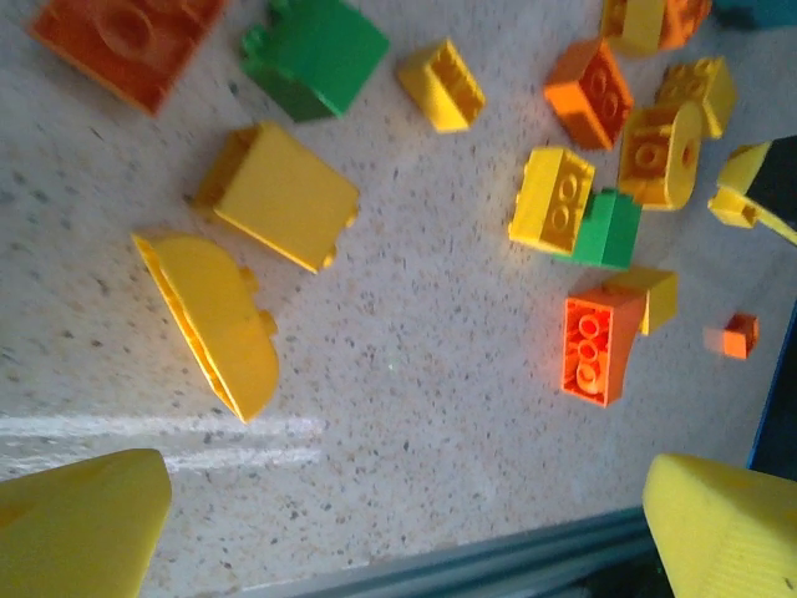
- Would it be correct to say the metal rail at (x=498, y=555) sits farther from the lens than the yellow block at (x=280, y=193)?
1) no
2) yes
- 2)
- Splitting the picture with one vertical line so the yellow block at (x=280, y=193) and the metal rail at (x=498, y=555) land on different sides, which side gets the yellow block at (x=280, y=193): right or left?
1) right
2) left
- 2)
- Which way could the yellow slope brick at (x=212, y=324) slide in the image and risk hitting the metal rail at (x=498, y=555), left or right?
1) left
2) right
- 2)
- Would the camera flash's light be weaker by the time it reached the yellow slope brick at (x=212, y=324) than at the metal rail at (x=498, y=555)?
1) yes
2) no
- 2)
- If someone viewed this photo upside down, would the metal rail at (x=498, y=555) look lower than the yellow slope brick at (x=212, y=324) to them?
1) yes
2) no
- 2)
